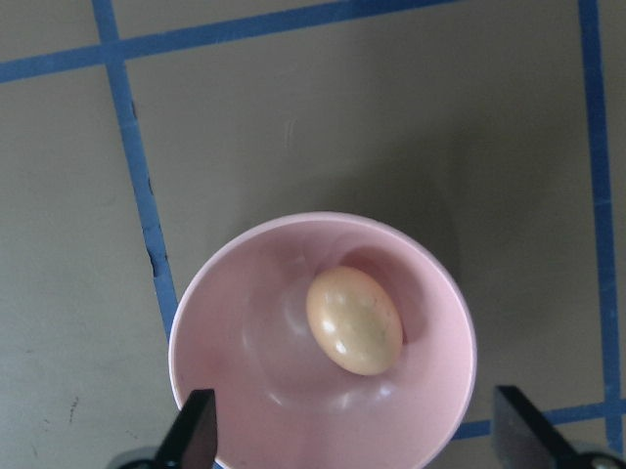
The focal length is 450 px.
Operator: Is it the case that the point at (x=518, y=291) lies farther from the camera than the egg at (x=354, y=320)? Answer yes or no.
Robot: yes
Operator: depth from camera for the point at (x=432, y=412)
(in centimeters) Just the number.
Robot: 21.6
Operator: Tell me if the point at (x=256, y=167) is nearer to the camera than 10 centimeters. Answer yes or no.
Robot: no
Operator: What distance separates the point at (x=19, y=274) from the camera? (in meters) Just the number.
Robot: 0.247
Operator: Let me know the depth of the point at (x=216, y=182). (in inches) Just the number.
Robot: 9.4
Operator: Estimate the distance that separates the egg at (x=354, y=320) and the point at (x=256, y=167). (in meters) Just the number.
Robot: 0.093
